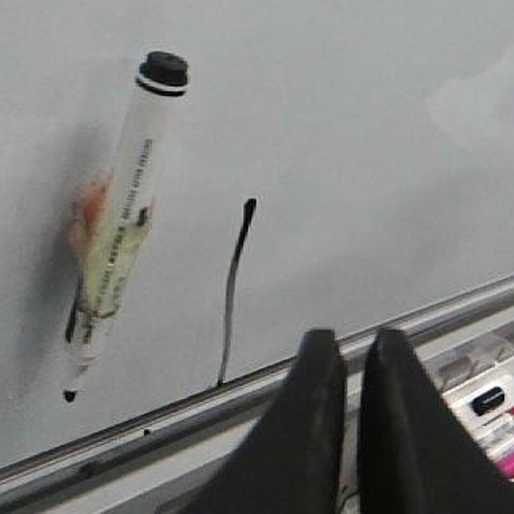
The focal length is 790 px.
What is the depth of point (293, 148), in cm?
32.9
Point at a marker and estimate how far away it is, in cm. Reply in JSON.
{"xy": [120, 229], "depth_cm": 25.4}
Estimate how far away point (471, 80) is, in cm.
39.8
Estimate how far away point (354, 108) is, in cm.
34.2
